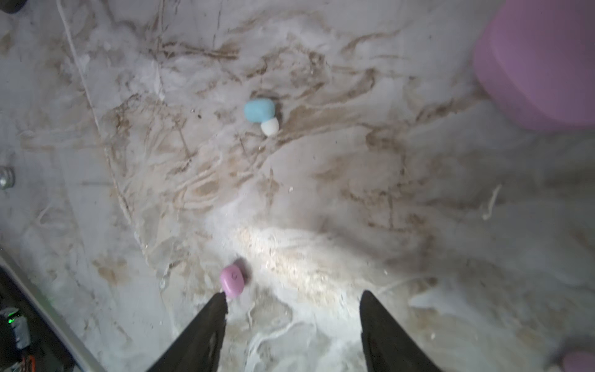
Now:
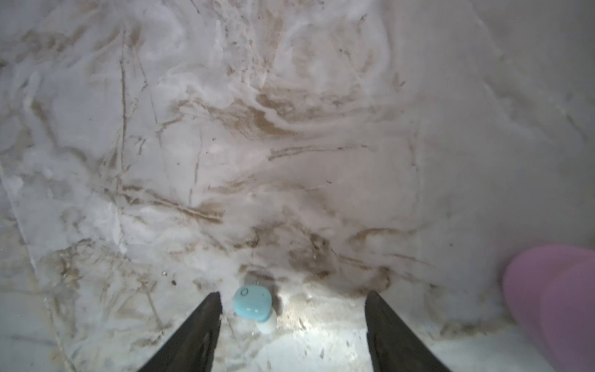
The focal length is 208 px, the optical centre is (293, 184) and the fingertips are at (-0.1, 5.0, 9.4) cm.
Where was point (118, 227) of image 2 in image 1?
[158, 79]
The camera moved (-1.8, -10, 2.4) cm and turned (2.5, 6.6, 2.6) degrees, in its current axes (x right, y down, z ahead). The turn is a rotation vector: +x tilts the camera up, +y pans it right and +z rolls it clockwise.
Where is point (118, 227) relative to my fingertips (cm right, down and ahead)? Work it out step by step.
In image 1: (158, 79)
Lens distortion: small, but non-square pixels can throw off triangulation
Estimated depth: about 14.6 cm
Right of the camera = (x - centre x) * depth / focal length = (118 - 293) * 14.6 / 208 = -12.3 cm
Down from the camera = (y - centre y) * depth / focal length = (227 - 184) * 14.6 / 208 = 3.0 cm
From the fingertips = (right, down, depth) - fingertips = (-12.3, 3.0, 14.6) - (-0.1, 5.0, 9.4) = (-12.2, -2.0, 5.2) cm
Would closing now pinch that exact spot? no
